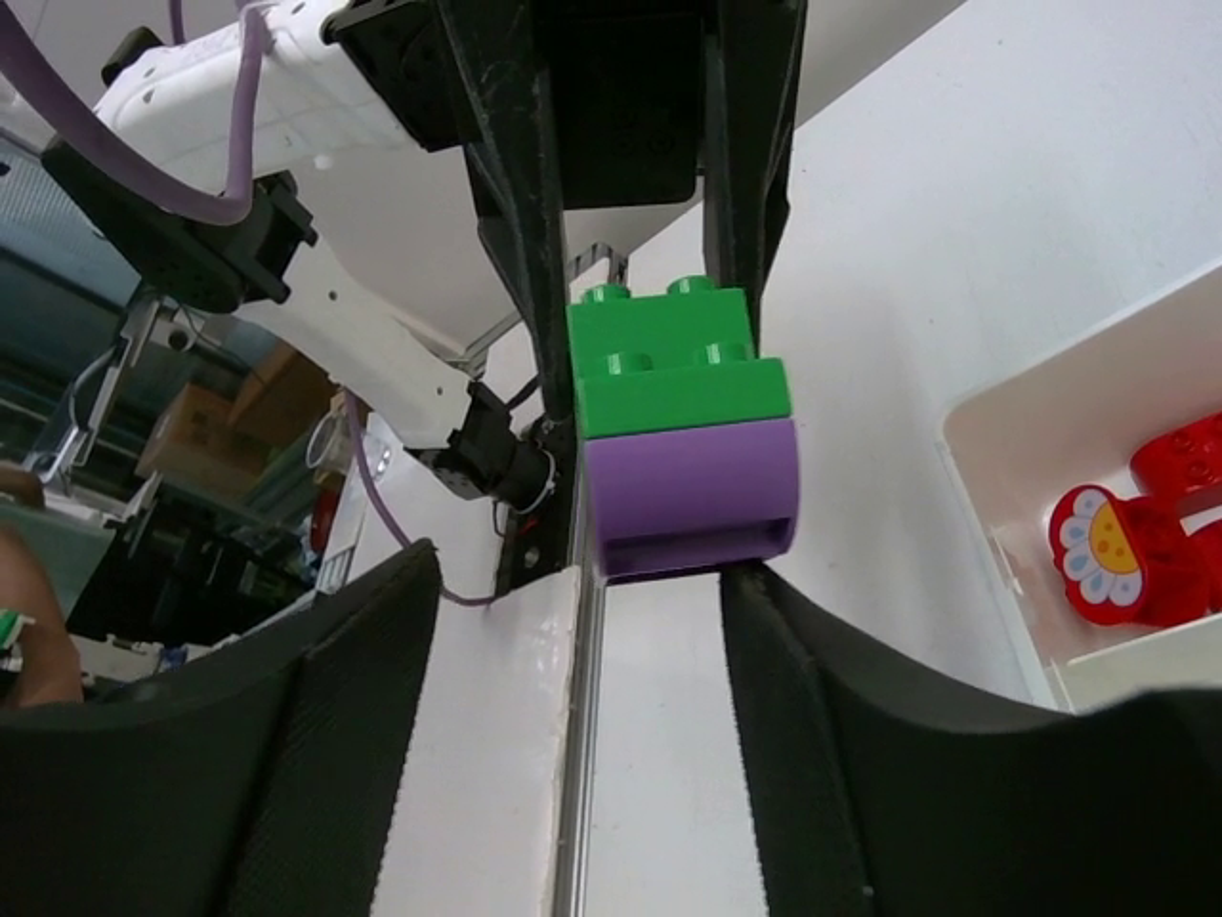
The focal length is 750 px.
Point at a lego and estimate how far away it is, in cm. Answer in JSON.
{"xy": [669, 362], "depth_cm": 12.2}
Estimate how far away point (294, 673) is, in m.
0.082
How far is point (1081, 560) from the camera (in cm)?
32.0
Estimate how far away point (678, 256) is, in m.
0.756
